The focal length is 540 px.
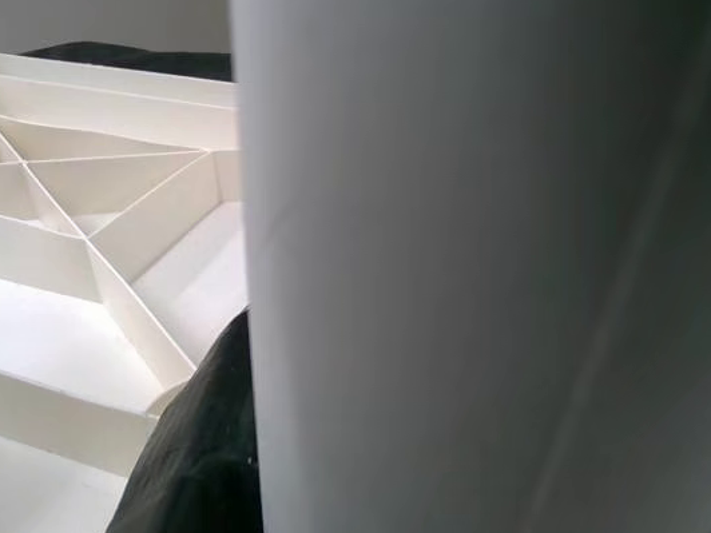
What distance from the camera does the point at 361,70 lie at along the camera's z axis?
0.05 metres

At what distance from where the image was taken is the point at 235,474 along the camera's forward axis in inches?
2.48

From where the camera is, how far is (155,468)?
0.06m

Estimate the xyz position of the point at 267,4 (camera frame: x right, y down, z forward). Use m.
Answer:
(-0.009, -0.026, 0.052)

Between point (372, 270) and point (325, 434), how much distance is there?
0.070 ft

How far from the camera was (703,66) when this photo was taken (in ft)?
0.14

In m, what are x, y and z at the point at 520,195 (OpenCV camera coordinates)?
(0.015, -0.006, 0.048)

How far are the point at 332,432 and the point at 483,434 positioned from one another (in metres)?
0.02

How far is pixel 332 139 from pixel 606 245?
28 millimetres

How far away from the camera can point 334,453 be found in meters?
0.06

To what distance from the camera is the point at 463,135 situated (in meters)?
0.05

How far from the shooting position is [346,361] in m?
0.06

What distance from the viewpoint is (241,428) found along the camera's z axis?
0.219ft

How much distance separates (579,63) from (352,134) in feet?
0.07

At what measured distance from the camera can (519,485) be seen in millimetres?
62

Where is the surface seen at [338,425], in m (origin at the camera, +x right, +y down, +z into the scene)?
(-0.002, 0.018, 0.062)

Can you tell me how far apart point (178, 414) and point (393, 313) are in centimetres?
3.3
